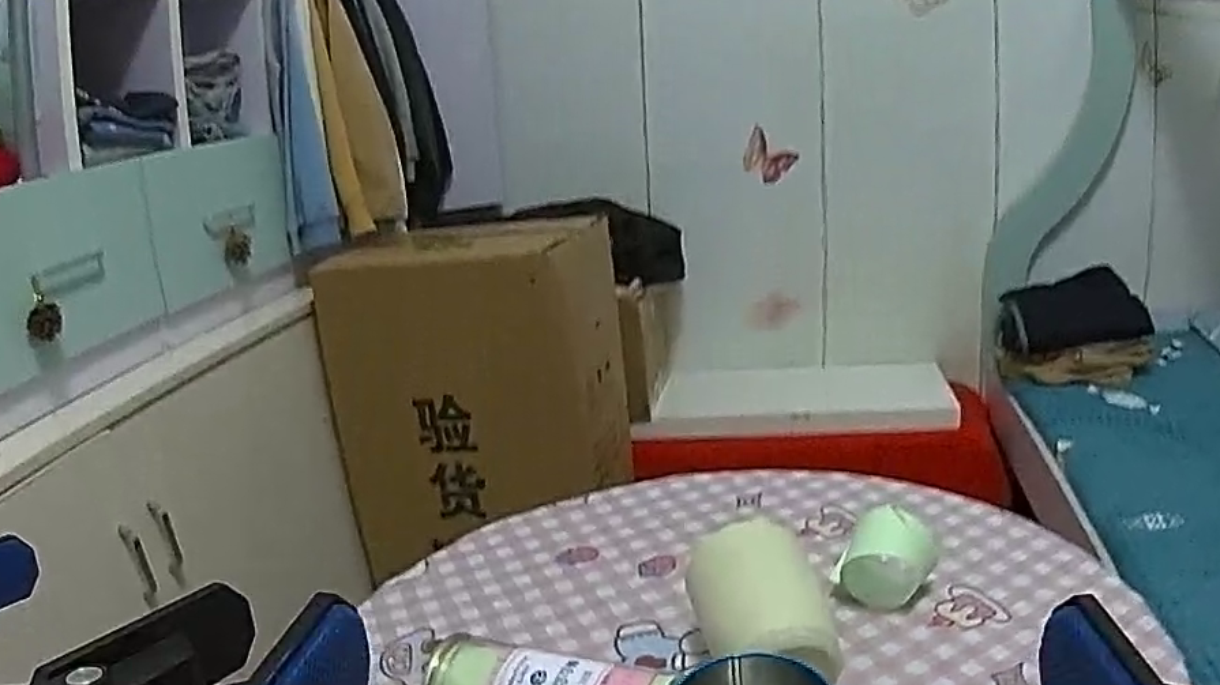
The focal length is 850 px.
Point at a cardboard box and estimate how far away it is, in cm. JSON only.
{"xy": [649, 309], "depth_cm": 177.8}
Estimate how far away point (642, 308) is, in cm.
169.0
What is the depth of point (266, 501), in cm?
116.7
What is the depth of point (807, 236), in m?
1.89
